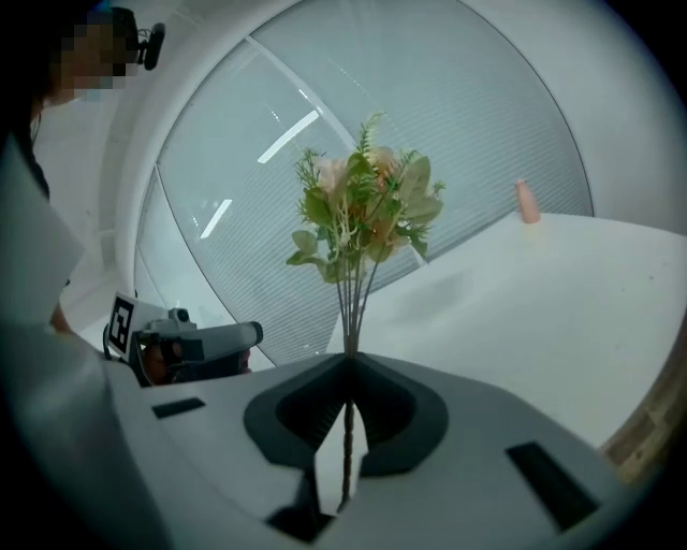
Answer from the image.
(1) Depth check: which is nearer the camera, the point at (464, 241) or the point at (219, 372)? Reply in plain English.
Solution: Going with the point at (219, 372).
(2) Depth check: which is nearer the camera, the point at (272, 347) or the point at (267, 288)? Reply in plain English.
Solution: Going with the point at (267, 288).
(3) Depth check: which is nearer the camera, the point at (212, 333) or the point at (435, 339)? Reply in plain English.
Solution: Going with the point at (212, 333).
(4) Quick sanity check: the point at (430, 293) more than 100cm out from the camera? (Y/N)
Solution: N
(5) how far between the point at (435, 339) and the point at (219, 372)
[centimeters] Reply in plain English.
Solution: That's roughly 34.6cm.
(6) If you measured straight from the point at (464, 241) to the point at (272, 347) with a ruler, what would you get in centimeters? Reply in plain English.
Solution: My estimate is 114.2cm.
